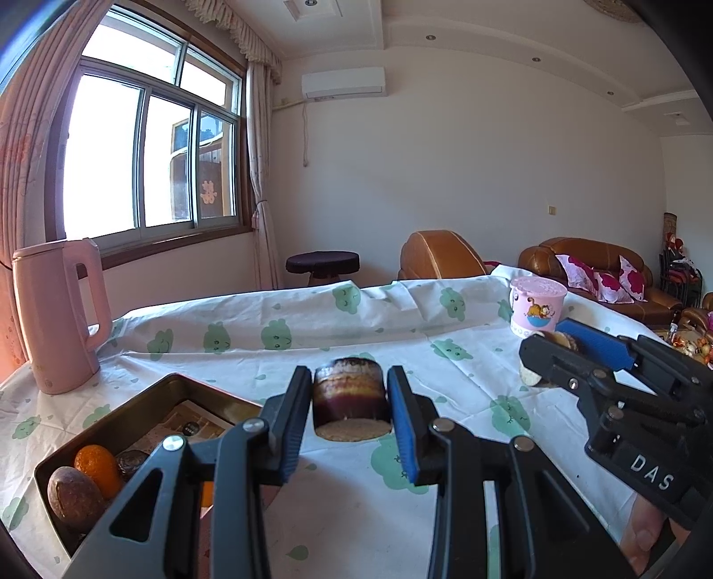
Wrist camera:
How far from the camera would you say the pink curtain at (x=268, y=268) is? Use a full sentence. By my estimate, the pink curtain at (x=268, y=268) is 231.2cm from the camera.
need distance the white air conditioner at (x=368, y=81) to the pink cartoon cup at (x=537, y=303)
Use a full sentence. The distance from the white air conditioner at (x=368, y=81) to the pink cartoon cup at (x=537, y=303) is 256.3cm.
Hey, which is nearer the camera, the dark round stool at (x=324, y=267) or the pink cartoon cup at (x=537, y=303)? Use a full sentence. Of the dark round stool at (x=324, y=267) and the pink cartoon cup at (x=537, y=303), the shallower in depth is the pink cartoon cup.
